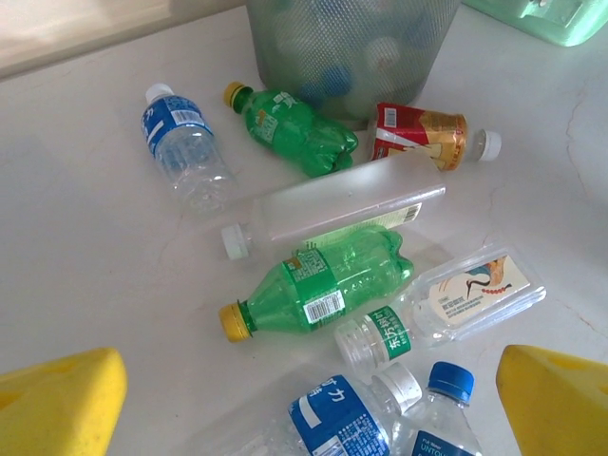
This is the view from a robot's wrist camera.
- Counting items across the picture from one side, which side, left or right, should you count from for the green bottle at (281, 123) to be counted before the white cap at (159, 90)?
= right
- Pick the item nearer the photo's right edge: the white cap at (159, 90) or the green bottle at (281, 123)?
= the green bottle
